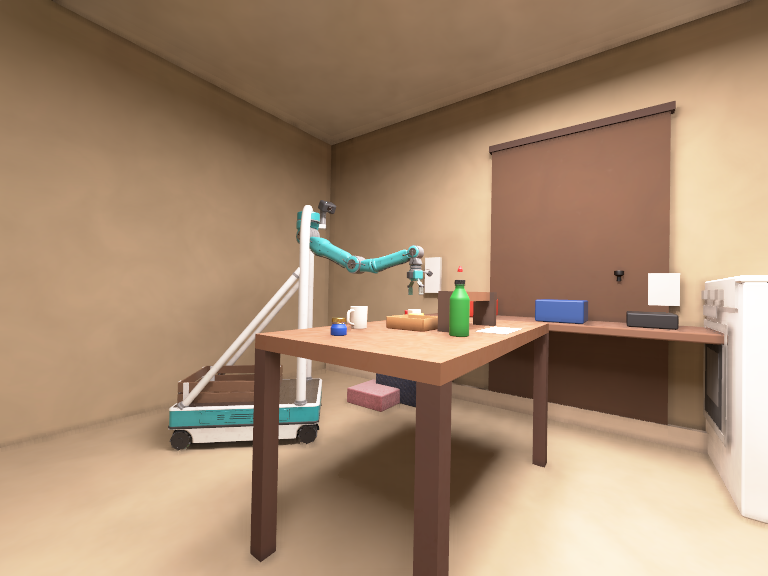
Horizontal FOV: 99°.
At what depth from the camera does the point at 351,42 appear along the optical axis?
2238 mm

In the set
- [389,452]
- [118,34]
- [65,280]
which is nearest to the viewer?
[389,452]

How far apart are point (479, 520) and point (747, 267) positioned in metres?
2.047

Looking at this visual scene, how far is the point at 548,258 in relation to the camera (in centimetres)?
240.7

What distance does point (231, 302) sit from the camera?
113.02 inches

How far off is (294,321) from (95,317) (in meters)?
1.608

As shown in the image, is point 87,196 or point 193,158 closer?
point 87,196

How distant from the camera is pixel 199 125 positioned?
2.640m

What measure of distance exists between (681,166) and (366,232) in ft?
8.226

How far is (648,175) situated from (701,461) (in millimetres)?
1694

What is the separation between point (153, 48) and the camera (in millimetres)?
2330

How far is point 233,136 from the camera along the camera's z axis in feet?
9.419

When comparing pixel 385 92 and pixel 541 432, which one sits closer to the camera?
pixel 541 432

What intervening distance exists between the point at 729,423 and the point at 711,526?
1.608 feet

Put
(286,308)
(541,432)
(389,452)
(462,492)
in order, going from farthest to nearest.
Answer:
1. (286,308)
2. (389,452)
3. (541,432)
4. (462,492)

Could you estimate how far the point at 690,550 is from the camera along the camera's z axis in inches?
46.06

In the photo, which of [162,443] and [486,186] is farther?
[486,186]

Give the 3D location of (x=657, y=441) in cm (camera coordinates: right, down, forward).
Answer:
(168.6, 94.6, 202.0)

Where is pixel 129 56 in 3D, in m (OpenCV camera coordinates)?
(-1.758, -1.600, 2.263)

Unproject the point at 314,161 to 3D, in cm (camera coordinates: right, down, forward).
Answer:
(-76.9, -140.0, 362.5)

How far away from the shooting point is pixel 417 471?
743 millimetres

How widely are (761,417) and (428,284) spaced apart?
2.081 meters

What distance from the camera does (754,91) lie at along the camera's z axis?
1849mm
